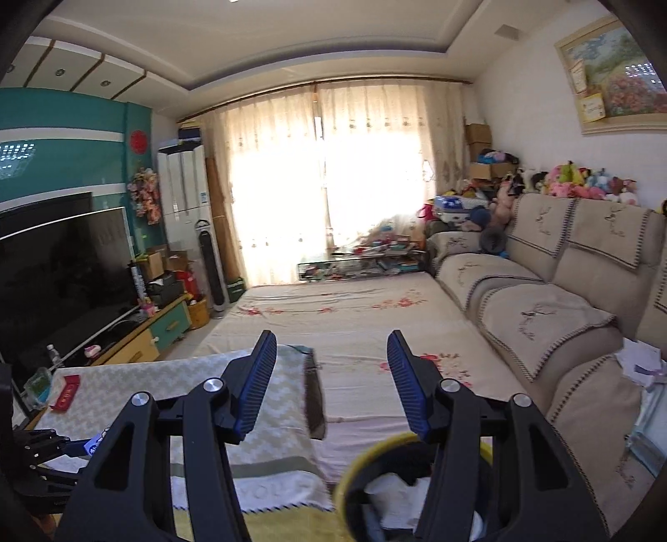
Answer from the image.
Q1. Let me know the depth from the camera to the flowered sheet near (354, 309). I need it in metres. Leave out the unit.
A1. 1.81

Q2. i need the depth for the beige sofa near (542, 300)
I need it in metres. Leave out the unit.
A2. 0.88

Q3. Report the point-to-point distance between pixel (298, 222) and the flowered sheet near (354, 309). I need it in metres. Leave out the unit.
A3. 1.30

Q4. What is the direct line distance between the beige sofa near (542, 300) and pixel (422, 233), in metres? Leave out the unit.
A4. 1.78

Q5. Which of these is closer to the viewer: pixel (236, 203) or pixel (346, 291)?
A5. pixel (346, 291)

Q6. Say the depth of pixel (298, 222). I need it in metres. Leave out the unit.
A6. 2.70

